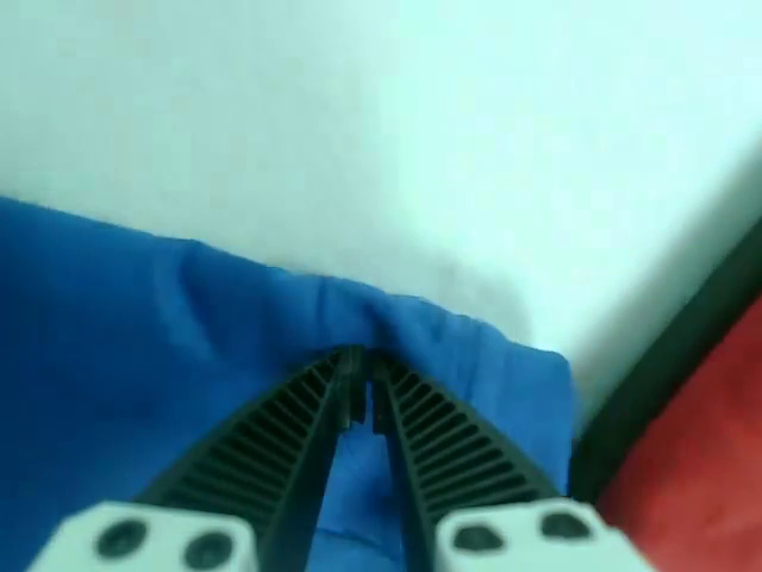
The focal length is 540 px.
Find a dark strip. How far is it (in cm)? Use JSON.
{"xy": [667, 381], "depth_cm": 13.4}
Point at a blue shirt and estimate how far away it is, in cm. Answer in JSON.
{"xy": [118, 356], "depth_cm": 13.0}
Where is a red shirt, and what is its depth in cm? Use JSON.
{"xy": [701, 477], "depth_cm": 11.6}
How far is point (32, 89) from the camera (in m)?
0.125
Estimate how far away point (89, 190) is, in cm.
13.1
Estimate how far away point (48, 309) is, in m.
0.126
